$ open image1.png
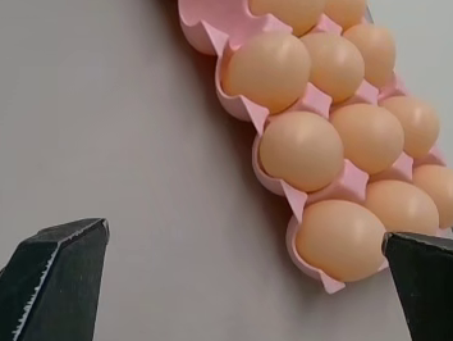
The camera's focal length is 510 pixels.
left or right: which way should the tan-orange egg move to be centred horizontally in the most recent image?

left

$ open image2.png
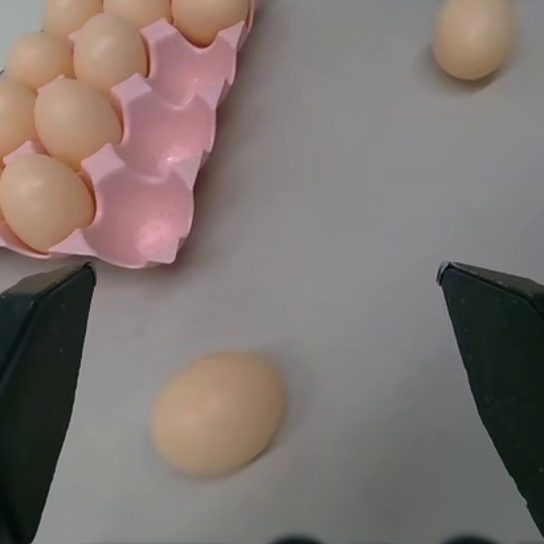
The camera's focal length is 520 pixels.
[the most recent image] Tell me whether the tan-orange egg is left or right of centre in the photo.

left

